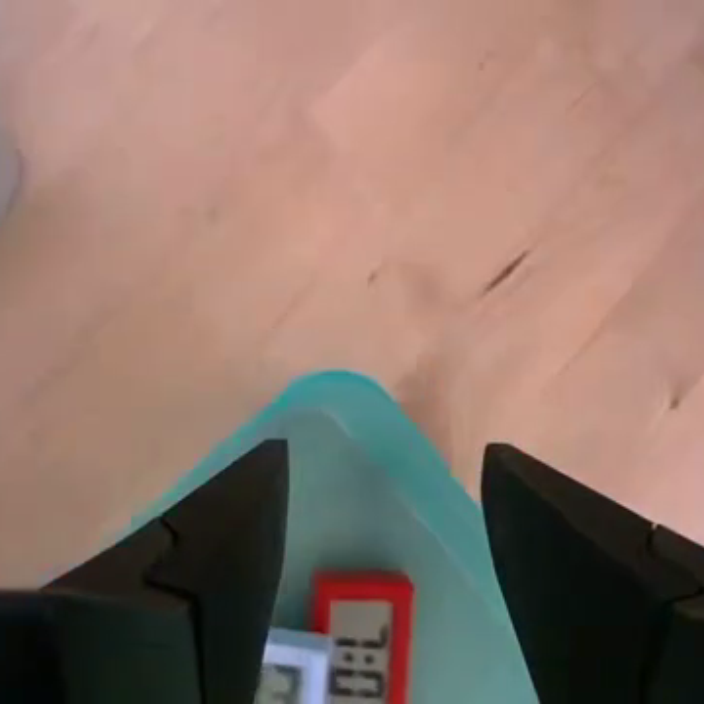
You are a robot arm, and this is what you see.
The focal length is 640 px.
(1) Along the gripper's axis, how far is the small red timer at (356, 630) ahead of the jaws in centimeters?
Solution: 7.7 cm.
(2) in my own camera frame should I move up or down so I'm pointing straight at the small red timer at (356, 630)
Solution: Down.
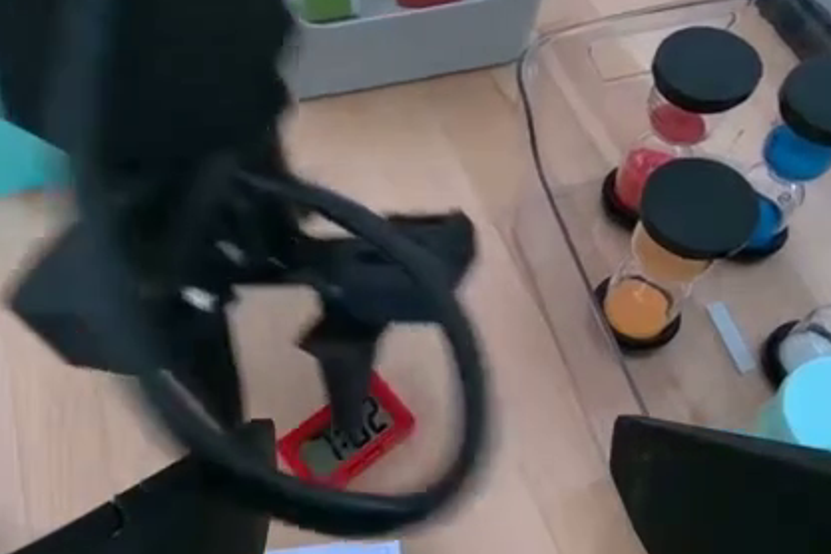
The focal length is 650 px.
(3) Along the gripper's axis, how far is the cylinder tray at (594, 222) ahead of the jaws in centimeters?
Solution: 27.9 cm.
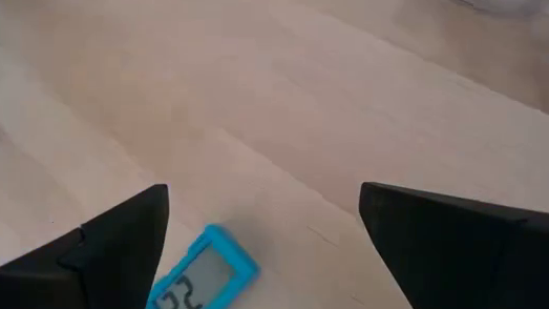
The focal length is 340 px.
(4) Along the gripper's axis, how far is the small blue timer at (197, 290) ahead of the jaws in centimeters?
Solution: 4.5 cm.
